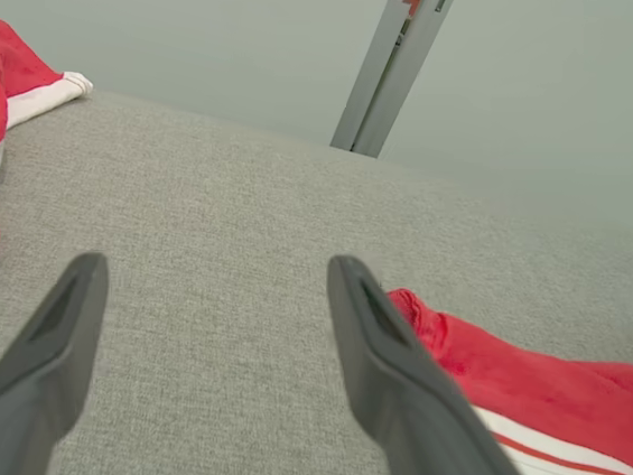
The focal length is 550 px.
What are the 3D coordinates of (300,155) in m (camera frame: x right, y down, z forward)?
(-0.014, -0.068, 0.456)

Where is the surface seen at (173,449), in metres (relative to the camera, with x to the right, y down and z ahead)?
(-0.052, 0.079, 0.196)

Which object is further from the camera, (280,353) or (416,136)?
(416,136)

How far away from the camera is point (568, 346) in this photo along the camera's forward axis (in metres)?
0.342

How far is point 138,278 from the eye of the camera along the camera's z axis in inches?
10.05

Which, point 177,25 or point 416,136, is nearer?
point 177,25

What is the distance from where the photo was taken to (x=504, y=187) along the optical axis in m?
0.911

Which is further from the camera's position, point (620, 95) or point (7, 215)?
point (620, 95)

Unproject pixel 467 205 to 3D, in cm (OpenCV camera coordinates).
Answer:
(11.9, -2.6, 47.6)

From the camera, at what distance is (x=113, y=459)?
0.601 feet

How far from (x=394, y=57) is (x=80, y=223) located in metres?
0.612

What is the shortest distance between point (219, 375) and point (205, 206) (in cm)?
12.9

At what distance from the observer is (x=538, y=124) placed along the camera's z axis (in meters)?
0.860

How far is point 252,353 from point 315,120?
1.998 feet

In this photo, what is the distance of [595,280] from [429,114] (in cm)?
45.0

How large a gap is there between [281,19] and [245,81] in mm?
94

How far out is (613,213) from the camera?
3.141 ft

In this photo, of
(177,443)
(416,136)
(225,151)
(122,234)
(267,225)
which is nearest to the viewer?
(177,443)

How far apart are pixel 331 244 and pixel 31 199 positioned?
176mm

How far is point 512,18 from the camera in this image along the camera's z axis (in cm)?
77.3

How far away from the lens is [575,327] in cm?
36.1

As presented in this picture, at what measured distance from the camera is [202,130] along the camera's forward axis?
0.437 metres

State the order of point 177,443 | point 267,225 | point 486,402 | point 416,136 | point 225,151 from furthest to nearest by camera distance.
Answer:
1. point 416,136
2. point 225,151
3. point 267,225
4. point 486,402
5. point 177,443
